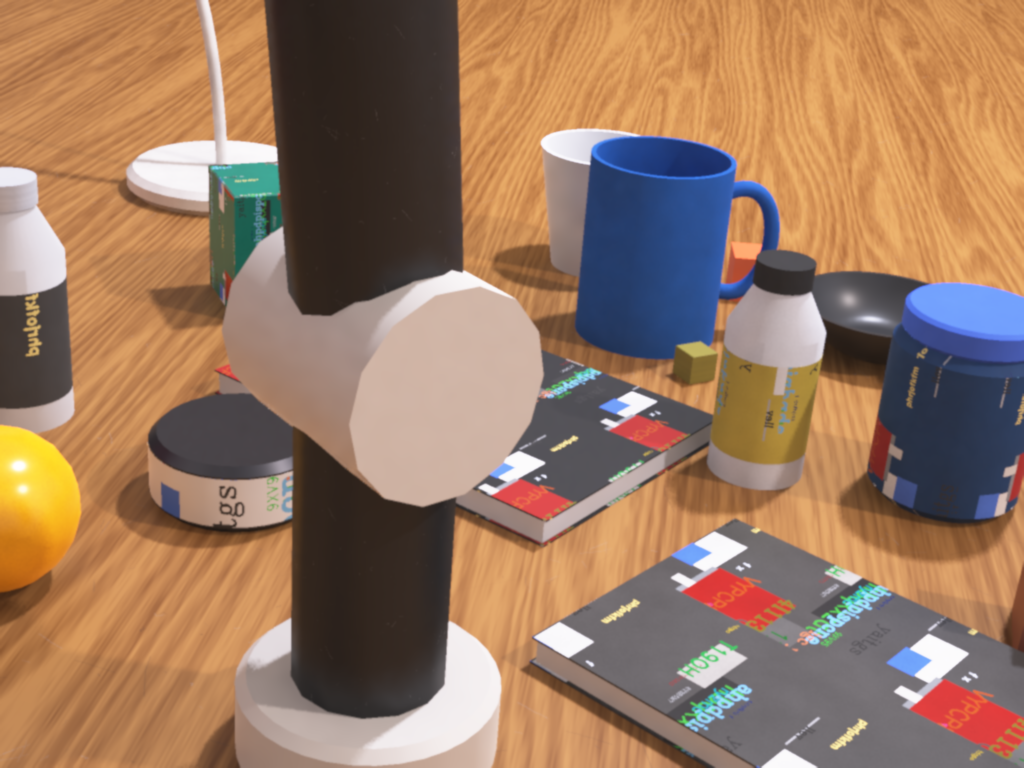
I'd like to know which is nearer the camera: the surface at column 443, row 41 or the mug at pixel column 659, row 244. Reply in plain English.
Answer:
Comparing how far the surface at column 443, row 41 and the mug at pixel column 659, row 244 are from the camera, the nearer is the surface at column 443, row 41.
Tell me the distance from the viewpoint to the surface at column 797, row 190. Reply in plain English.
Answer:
Along the camera's viewing axis, the surface at column 797, row 190 is 1254 mm out.
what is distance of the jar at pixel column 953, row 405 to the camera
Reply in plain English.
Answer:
In camera coordinates, the jar at pixel column 953, row 405 has a depth of 729 mm.
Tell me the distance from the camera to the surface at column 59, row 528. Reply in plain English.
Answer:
Looking through the camera, the surface at column 59, row 528 is about 630 mm away.
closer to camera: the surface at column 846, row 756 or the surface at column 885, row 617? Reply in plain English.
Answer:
Comparing the surface at column 846, row 756 with the surface at column 885, row 617, the nearer to the camera is the surface at column 846, row 756.
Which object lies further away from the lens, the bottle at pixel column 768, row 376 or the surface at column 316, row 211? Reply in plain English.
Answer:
In this photo, of the bottle at pixel column 768, row 376 and the surface at column 316, row 211, the more distant one is the bottle at pixel column 768, row 376.
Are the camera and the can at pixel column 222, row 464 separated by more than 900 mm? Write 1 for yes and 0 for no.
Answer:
0
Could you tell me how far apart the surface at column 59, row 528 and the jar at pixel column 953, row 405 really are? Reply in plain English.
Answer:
The actual distance between the surface at column 59, row 528 and the jar at pixel column 953, row 405 is close to 417 mm.
